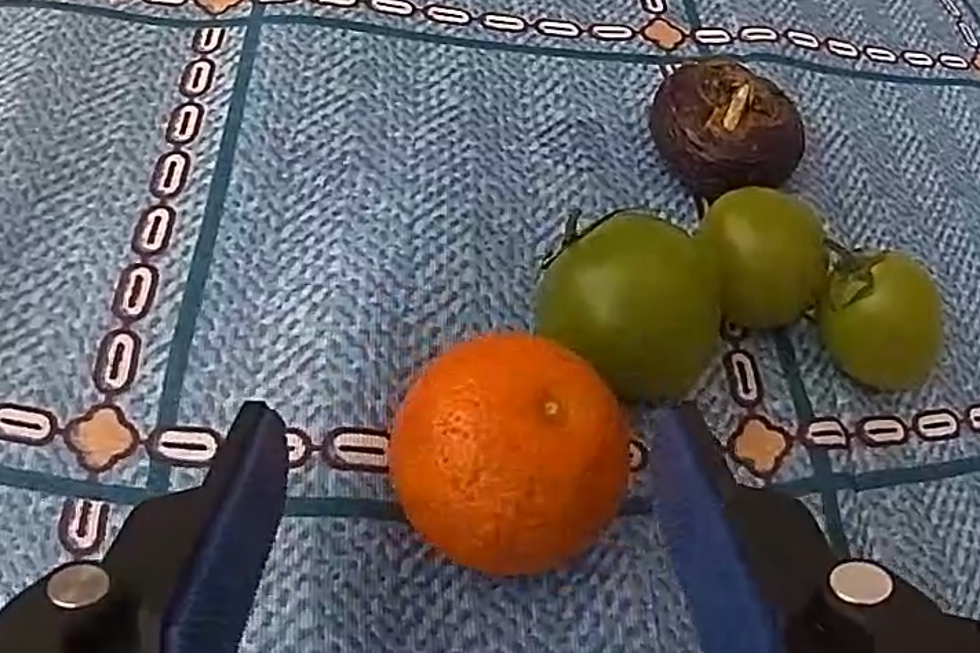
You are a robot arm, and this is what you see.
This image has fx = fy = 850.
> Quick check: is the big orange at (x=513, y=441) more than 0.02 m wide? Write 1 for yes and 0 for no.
1
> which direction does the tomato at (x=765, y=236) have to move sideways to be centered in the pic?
left
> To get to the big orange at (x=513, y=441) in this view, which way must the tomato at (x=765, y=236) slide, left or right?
left
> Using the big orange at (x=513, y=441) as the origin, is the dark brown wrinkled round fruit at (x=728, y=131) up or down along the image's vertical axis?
up
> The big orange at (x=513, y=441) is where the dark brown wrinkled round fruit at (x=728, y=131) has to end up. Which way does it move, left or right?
left
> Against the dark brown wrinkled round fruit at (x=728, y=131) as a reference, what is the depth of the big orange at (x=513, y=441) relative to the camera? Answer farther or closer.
closer
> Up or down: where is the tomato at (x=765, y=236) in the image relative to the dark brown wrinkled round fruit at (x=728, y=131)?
down
